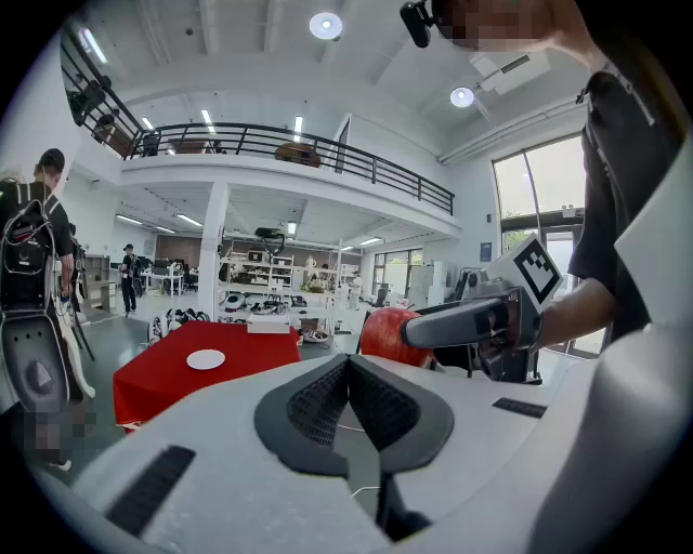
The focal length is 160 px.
The image puts the red apple @ (x=387, y=334) at a depth of 0.15 m.
From the lens, the white plate @ (x=207, y=360) is about 0.49 m away.
By my estimate, the surface at (x=303, y=308) is 3.01 m from the camera.
From the lens, the surface at (x=462, y=249) is about 3.84 m away.
